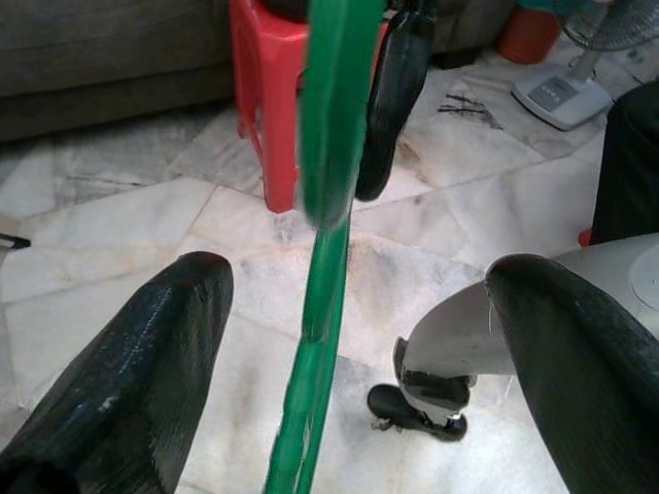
Prompt: What's the camera depth reading for the point at (249, 160)?
Response: Depth: 111.0cm.

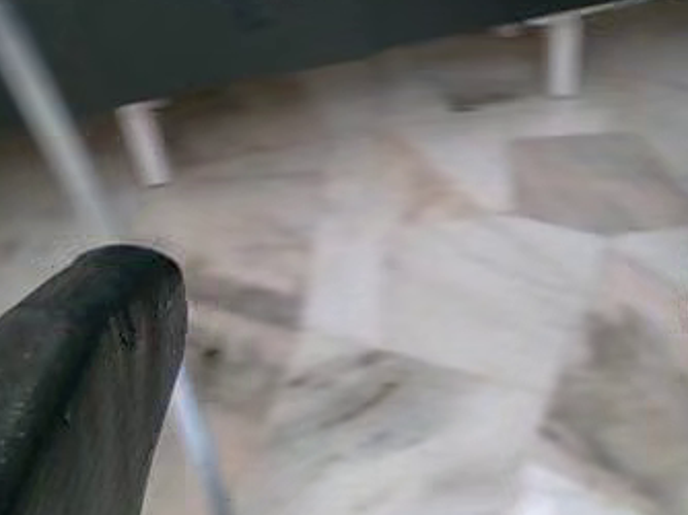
Prompt: What's the camera depth reading for the point at (445, 392)?
Response: Depth: 106.0cm.

